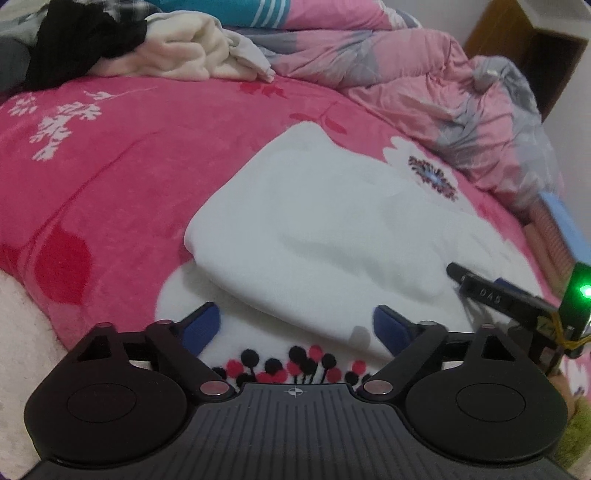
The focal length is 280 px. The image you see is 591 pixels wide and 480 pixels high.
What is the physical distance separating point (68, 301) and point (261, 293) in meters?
0.121

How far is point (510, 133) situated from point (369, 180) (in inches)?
25.57

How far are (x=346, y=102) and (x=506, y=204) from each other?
21.68 inches

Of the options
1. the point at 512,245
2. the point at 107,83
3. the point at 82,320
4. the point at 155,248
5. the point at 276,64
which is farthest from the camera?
the point at 276,64

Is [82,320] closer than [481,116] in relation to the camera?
Yes

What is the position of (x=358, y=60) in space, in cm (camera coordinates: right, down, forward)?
(15.5, -46.2, 57.2)

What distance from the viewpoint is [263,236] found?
0.622ft

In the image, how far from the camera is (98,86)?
0.913ft

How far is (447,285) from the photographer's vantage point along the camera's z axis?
0.231 m

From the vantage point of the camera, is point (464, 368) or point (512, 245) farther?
point (512, 245)

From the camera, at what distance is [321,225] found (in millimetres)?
216

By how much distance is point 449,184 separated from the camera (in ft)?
1.728

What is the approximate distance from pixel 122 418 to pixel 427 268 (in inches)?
9.79

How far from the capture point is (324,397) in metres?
0.061

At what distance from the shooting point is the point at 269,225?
19.9 cm

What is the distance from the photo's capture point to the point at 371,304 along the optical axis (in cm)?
18.9

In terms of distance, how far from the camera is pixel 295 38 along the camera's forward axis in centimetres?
54.1

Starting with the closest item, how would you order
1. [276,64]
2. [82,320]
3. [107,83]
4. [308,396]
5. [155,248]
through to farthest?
[308,396] → [82,320] → [155,248] → [107,83] → [276,64]

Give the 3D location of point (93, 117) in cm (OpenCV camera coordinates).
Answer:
(-22.6, -14.1, 22.2)

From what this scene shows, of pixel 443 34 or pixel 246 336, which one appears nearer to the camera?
pixel 246 336

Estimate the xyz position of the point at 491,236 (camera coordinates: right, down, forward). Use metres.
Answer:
(0.324, -0.014, 0.382)

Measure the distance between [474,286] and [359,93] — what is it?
23.07 inches

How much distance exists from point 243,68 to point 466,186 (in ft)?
1.871
